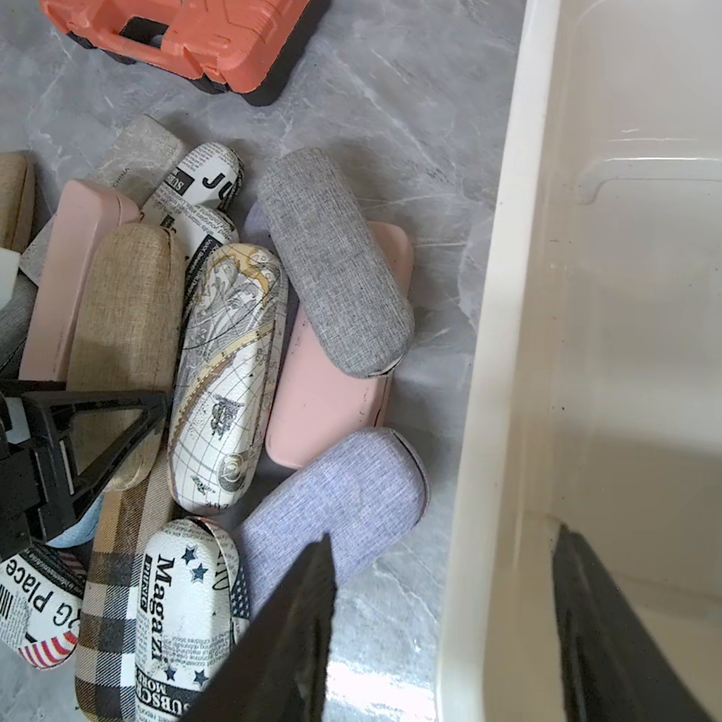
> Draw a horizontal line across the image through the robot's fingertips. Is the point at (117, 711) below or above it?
below
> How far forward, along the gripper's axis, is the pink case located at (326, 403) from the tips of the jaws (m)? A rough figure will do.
0.18 m
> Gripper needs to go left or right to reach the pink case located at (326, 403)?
left
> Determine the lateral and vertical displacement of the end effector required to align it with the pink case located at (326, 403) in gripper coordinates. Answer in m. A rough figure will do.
0.07 m to the left and 0.11 m down
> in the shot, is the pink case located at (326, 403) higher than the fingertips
yes
